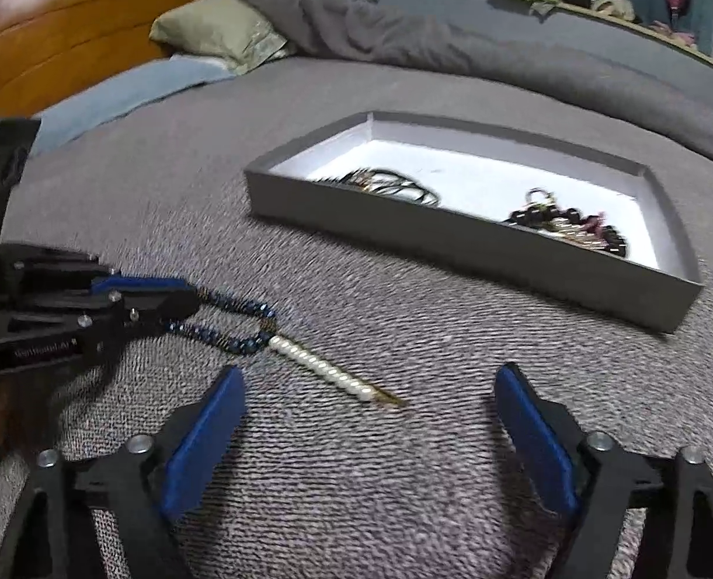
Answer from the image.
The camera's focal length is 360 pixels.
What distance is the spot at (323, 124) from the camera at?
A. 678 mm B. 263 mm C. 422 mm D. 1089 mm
C
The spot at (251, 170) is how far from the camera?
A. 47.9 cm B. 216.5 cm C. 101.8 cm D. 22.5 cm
D
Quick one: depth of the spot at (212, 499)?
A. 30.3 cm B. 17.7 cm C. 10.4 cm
C
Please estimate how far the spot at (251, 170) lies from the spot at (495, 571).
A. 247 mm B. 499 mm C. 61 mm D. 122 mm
A
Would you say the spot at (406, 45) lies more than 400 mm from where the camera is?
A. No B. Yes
B
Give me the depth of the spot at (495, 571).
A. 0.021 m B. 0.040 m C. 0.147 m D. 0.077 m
D
